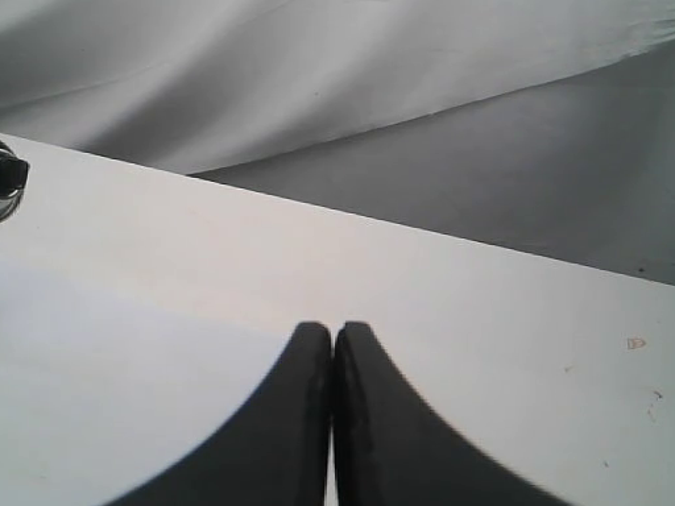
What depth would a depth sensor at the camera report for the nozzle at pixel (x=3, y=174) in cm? around 38.4 cm
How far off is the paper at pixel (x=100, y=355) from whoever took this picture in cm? around 46.8 cm
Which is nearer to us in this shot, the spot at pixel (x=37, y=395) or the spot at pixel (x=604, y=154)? the spot at pixel (x=37, y=395)
